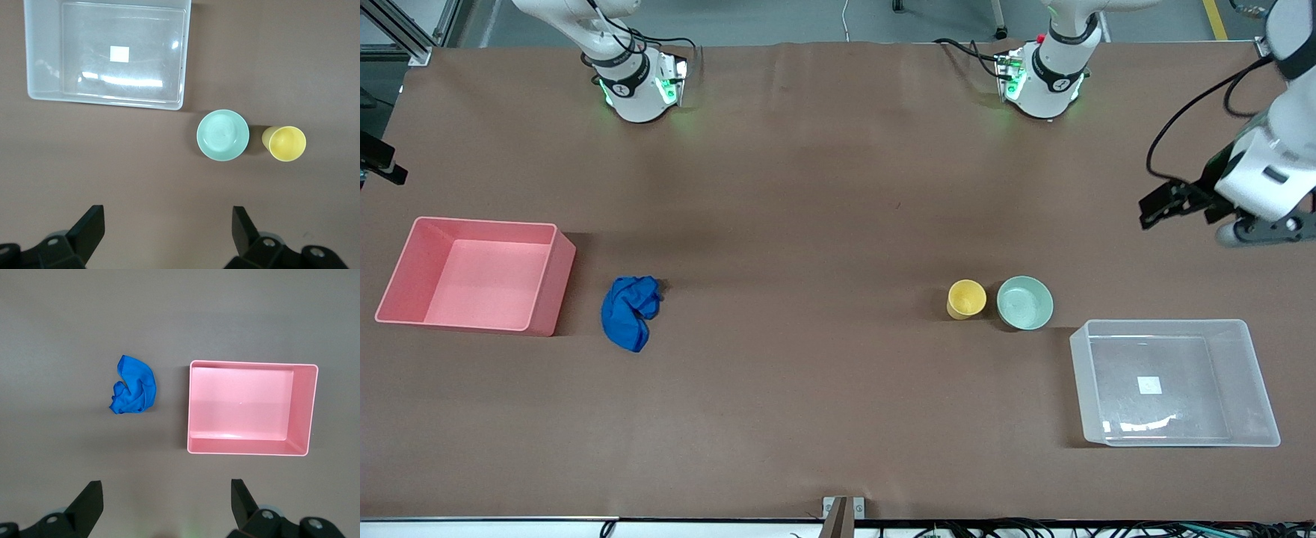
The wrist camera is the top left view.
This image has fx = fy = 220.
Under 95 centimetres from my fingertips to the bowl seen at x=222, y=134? yes
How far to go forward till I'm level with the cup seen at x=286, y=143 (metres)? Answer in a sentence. Moving straight along its axis, the tool tip reaches the level of the cup seen at x=286, y=143 after 0.348 metres.
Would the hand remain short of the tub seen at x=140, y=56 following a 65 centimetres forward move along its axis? no
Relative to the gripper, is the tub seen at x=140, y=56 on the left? yes
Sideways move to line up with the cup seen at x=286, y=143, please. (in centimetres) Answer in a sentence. The off-center distance of the cup seen at x=286, y=143 from the gripper centerline is 25.7 centimetres to the right.
